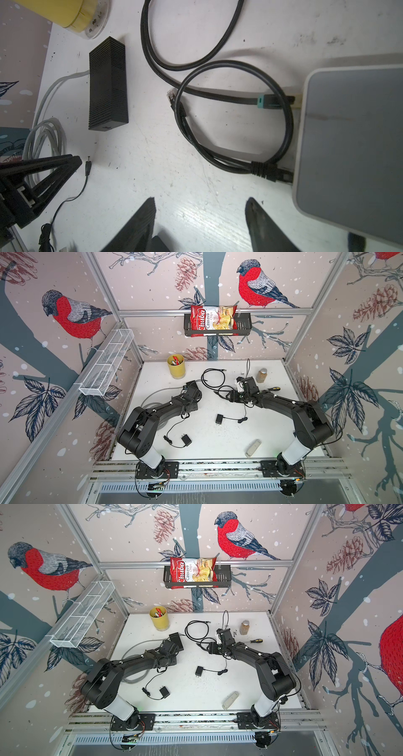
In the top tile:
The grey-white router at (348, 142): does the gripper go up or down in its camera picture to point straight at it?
up
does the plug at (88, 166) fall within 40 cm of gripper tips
Yes.
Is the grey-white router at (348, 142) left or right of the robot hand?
right
